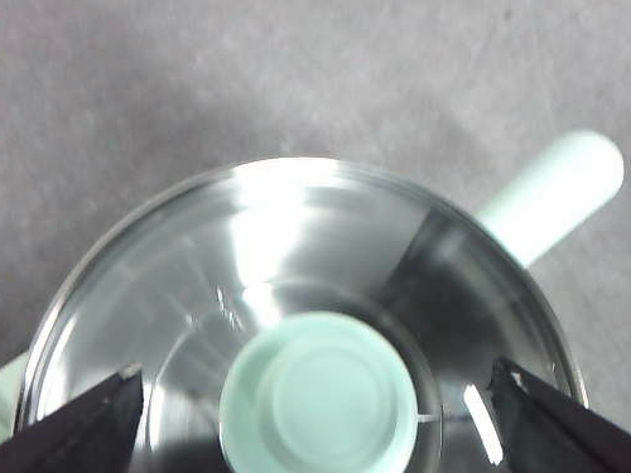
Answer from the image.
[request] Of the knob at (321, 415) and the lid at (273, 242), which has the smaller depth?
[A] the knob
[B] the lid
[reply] A
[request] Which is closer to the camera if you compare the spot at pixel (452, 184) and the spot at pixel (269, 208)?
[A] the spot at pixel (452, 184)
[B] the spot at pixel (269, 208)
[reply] B
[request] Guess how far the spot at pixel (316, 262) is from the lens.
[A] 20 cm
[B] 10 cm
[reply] A
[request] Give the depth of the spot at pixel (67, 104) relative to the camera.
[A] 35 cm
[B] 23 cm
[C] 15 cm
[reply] A
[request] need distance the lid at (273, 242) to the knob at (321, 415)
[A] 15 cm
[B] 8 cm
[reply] B
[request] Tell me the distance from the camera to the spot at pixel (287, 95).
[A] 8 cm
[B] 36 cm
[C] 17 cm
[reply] B
